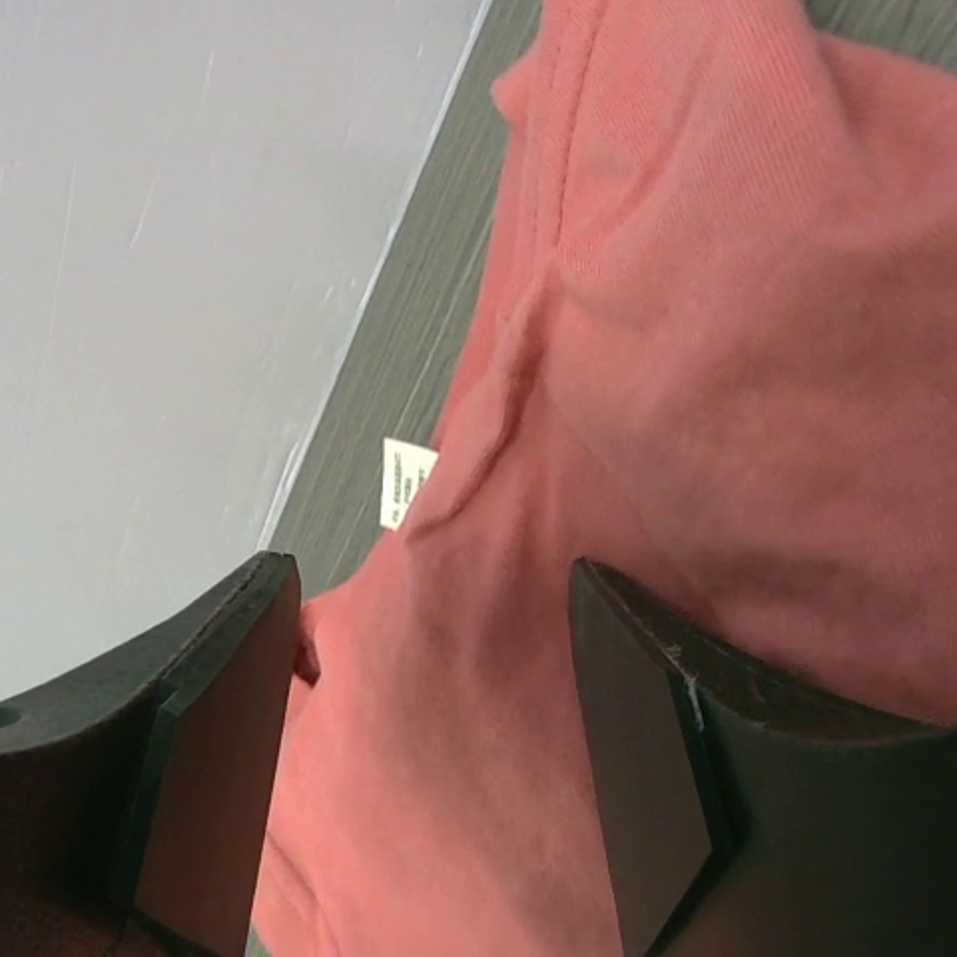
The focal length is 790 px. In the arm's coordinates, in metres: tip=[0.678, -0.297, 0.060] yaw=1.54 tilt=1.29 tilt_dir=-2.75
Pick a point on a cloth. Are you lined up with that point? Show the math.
Cloth: at (774, 367)
Spot straight below the gripper: (451, 579)
Gap right in the picture ≈ 0.068 m
Gap up in the picture ≈ 0.024 m
Picture right, in the arm's axes = (cos(yaw), sin(yaw)) = (cos(1.54), sin(1.54)) = (0.031, 1.000)
Picture up, in the arm's axes = (-sin(yaw), cos(yaw)) = (-1.000, 0.031)
Move = gap right × picture right + gap up × picture up = 0.068 × (0.031, 1.000) + 0.024 × (-1.000, 0.031) = (-0.022, 0.069) m
Target = tip + move = (0.678, -0.297) + (-0.022, 0.069) = (0.656, -0.228) m
Length of the move = √((-0.022)² + 0.069²) = 0.072 m
Lined up (within 0.02 m)? 0.072 ≥ 0.02, so no
